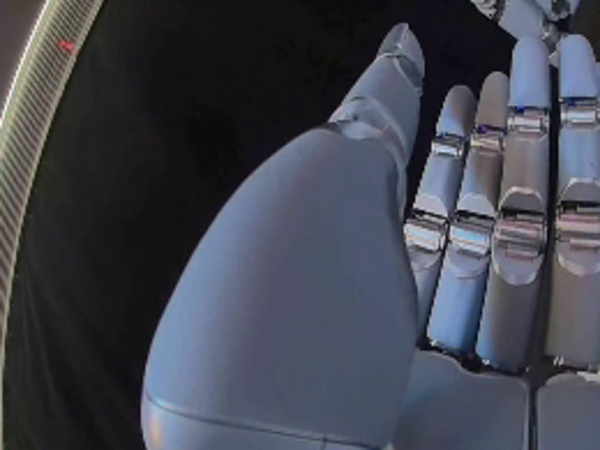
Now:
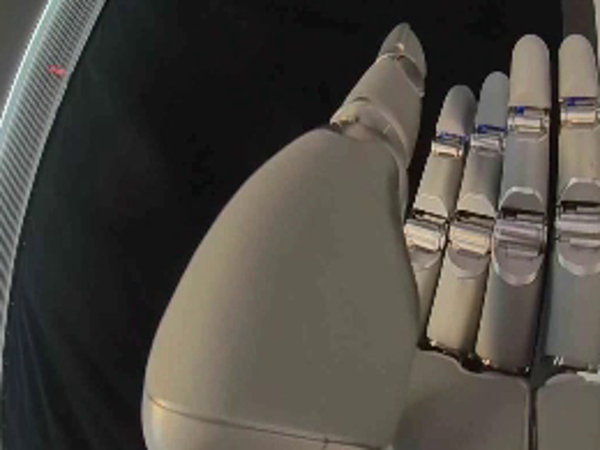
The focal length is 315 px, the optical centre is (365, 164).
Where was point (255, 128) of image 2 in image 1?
[262, 103]
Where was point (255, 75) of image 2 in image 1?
[263, 51]
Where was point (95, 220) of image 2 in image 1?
[101, 192]
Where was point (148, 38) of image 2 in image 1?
[158, 13]
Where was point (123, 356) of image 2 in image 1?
[126, 327]
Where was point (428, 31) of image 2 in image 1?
[435, 14]
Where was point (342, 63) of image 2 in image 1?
[350, 43]
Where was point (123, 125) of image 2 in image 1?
[131, 99]
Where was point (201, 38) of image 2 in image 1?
[211, 14]
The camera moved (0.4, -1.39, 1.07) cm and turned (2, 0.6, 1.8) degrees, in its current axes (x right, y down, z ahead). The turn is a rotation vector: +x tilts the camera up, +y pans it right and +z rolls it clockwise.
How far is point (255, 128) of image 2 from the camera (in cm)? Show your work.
Same point in image 1: (262, 103)
Lens distortion: too large to triangulate
Depth by eye ≈ 69.0 cm
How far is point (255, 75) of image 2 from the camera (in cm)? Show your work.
Same point in image 1: (263, 51)
Lens distortion: too large to triangulate
Depth by eye ≈ 71.6 cm
